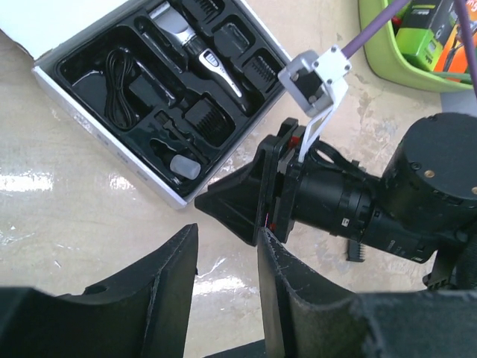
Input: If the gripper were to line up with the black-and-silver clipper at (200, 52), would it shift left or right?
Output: Left
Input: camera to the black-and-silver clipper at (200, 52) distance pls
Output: 0.376 metres
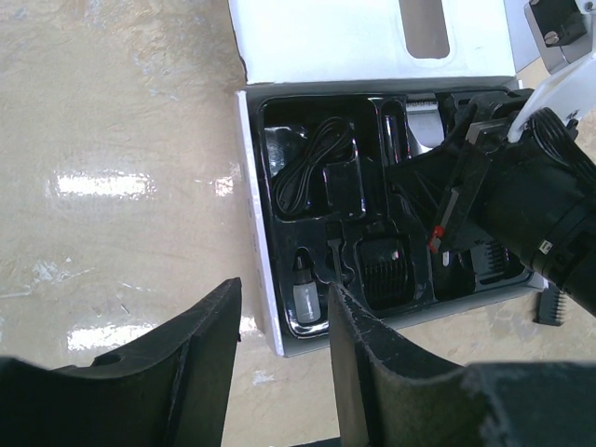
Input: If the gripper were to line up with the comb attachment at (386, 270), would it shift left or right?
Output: Right
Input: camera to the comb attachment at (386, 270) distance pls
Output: 0.315 metres
